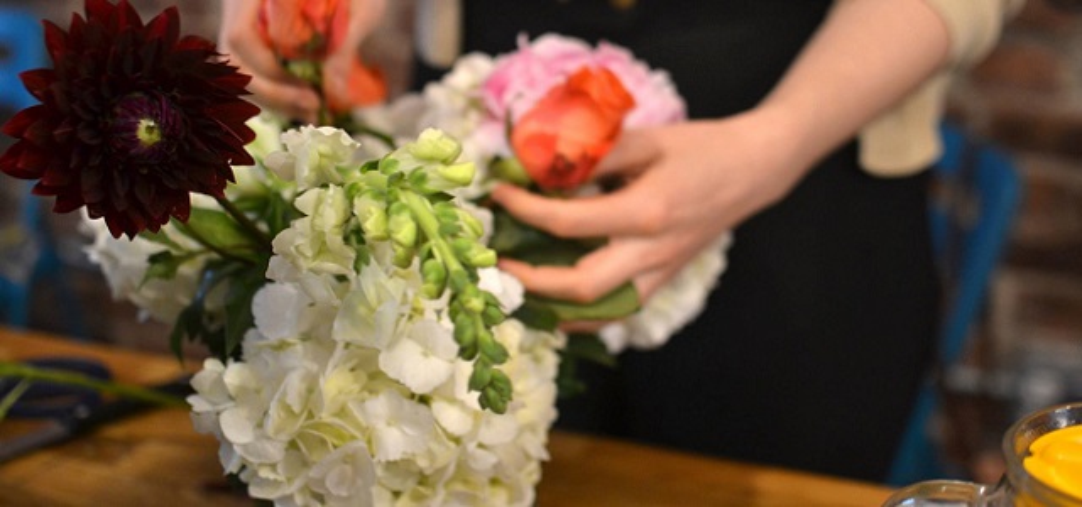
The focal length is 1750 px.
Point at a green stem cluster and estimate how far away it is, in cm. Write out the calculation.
Pixel: (464, 296)
Endpoints: (413, 191), (504, 411)
Size in pixels = √((504 − 413)² + (411 − 191)²) = 238 px
Real size ≈ 12.0 cm
Distance = focal length × real size ÷ size in pixels = 1750 × 12.0 ÷ 238 = 88.2 cm
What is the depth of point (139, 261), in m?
1.082
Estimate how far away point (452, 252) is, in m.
0.884
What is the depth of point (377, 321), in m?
0.935
